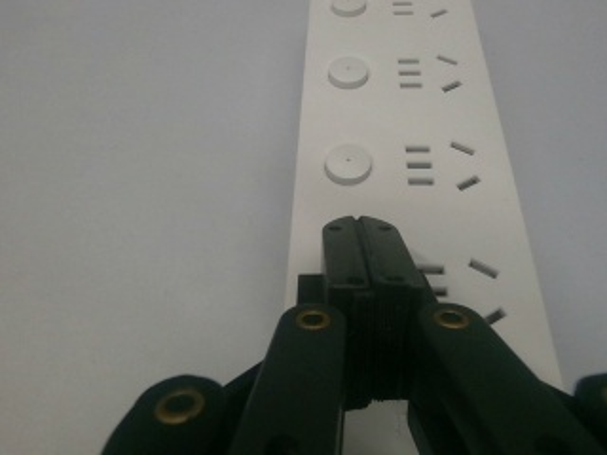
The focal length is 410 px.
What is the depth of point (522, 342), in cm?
10.2
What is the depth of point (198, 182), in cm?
16.9
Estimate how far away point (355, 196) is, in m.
0.127
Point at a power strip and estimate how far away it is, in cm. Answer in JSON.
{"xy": [401, 114], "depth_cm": 14.3}
